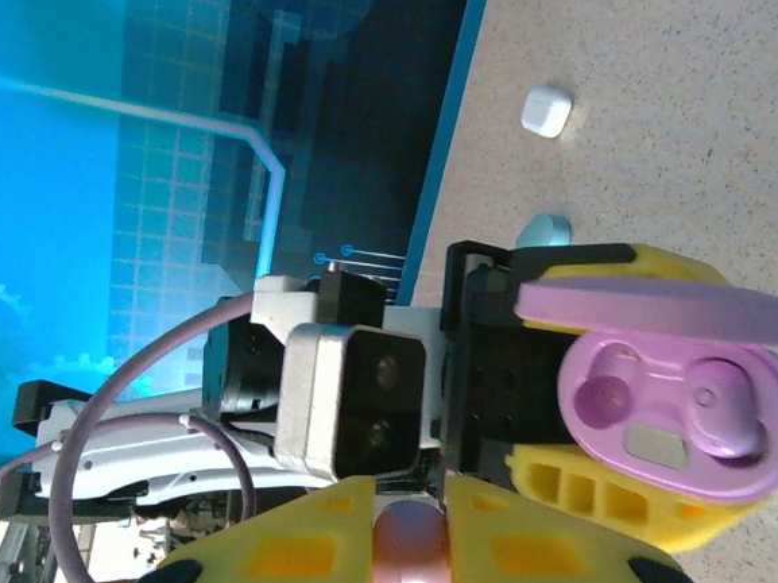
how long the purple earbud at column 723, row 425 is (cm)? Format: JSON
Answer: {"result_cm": 2.2}
